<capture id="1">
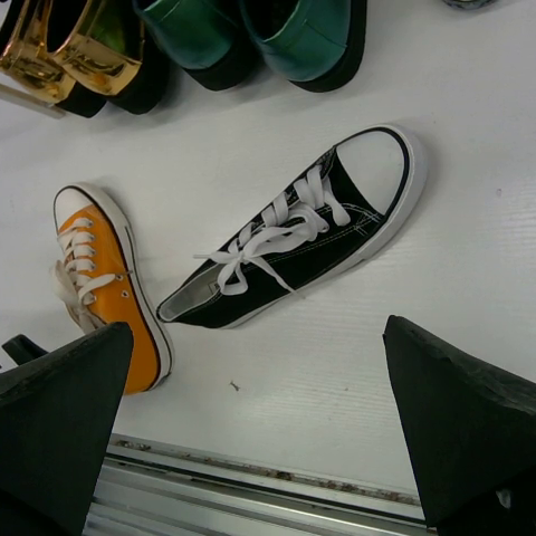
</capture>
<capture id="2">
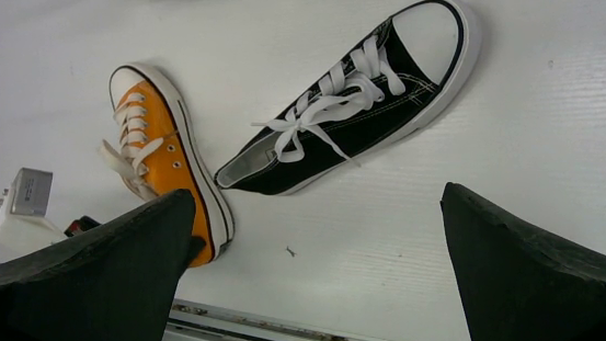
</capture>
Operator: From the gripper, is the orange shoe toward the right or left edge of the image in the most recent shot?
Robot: left
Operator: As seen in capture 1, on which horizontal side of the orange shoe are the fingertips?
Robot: right
